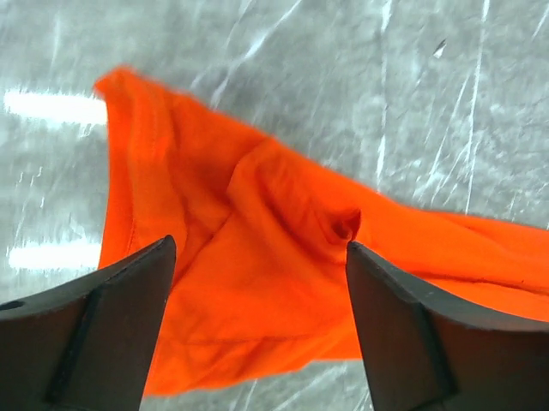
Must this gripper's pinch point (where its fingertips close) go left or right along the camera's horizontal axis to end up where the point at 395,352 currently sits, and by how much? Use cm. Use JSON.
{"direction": "right", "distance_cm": 3.9}

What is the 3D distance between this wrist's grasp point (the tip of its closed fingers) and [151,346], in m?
0.058

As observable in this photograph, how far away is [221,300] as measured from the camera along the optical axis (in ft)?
0.835

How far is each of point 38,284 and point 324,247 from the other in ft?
0.663

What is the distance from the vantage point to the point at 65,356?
0.238ft

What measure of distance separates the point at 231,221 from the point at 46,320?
0.588ft

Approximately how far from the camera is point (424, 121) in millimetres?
287

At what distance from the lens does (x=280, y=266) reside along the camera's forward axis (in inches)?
10.36

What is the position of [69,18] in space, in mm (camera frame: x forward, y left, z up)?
(187, 115, 107)

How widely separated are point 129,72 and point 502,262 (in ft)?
1.275

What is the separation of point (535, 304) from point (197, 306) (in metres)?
0.379

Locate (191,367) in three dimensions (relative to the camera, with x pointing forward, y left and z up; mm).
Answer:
(255, 62, -123)

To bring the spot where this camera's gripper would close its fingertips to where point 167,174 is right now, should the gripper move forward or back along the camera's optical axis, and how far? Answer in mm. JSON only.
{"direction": "forward", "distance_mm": 66}

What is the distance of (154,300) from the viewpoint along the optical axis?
0.410ft

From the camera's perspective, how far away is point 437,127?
11.57 inches

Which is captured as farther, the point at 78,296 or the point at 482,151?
the point at 482,151

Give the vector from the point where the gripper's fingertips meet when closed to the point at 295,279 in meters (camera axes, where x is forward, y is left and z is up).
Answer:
(0.118, -0.024, -0.040)

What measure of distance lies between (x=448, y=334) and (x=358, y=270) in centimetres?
6.5

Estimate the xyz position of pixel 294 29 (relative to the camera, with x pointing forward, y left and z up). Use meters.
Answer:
(0.231, -0.015, 0.123)

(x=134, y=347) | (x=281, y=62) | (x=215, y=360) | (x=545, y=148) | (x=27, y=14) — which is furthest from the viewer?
(x=545, y=148)

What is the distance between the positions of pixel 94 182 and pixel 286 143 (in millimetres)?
133

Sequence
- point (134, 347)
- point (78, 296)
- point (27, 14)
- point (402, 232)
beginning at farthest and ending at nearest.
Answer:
point (402, 232), point (27, 14), point (134, 347), point (78, 296)

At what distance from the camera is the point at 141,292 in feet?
0.371

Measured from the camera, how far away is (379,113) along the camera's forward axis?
10.65 inches

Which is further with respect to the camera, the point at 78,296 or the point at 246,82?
the point at 246,82

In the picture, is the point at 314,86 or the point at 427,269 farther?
the point at 427,269

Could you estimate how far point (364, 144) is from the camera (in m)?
0.273
